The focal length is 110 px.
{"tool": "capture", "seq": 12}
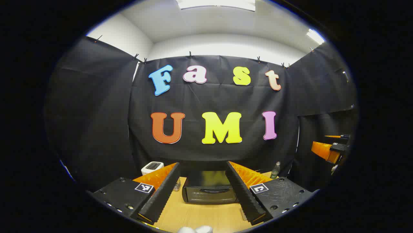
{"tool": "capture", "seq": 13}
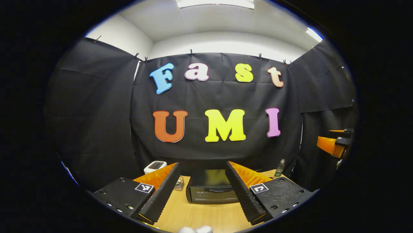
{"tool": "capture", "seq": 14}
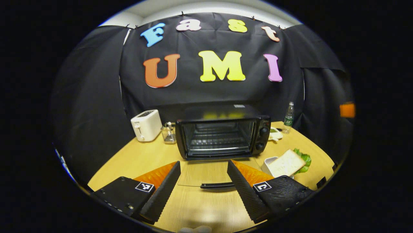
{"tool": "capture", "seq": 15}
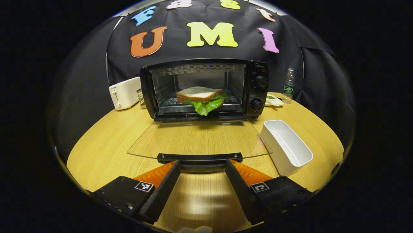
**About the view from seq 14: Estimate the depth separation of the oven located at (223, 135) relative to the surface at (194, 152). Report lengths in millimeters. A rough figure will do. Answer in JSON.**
{"estimate_mm": 112}

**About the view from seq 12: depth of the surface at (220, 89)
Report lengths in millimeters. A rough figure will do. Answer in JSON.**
{"estimate_mm": 825}

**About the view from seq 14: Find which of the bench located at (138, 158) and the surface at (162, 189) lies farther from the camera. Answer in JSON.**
{"estimate": "bench located at (138, 158)"}

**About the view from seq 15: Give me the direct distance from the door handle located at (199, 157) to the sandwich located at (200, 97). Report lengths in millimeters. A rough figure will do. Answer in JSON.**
{"estimate_mm": 148}

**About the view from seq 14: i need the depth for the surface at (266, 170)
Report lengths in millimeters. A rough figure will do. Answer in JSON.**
{"estimate_mm": 250}

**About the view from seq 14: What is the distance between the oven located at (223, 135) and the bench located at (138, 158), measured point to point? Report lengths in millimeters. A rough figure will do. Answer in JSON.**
{"estimate_mm": 422}

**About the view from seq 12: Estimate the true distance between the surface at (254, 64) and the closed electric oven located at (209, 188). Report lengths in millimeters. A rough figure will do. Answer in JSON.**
{"estimate_mm": 1195}

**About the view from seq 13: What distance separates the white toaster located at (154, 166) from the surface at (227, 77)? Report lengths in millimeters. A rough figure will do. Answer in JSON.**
{"estimate_mm": 950}

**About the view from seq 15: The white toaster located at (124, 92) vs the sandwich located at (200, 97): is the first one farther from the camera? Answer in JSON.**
{"estimate": true}

